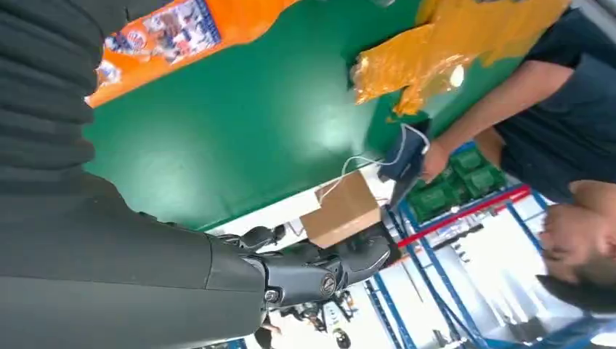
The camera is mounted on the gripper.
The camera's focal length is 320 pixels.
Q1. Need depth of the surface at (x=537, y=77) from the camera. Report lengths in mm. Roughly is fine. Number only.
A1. 568

